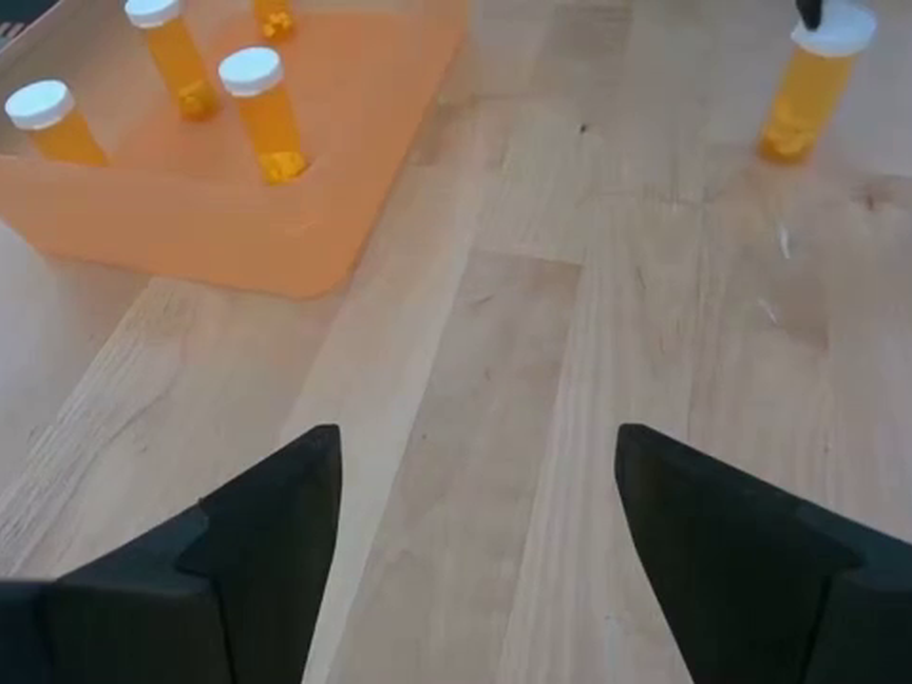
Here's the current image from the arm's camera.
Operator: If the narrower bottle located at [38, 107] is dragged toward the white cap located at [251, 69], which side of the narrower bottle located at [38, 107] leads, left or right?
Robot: Right.
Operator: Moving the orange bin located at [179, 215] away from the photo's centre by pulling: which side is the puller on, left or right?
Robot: Left.
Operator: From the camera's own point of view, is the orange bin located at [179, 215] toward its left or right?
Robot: Left.
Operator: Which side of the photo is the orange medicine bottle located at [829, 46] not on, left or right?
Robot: Left.
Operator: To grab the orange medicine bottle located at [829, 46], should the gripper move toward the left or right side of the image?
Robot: Right.
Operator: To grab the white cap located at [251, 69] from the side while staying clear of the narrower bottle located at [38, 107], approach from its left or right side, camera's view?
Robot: Right.
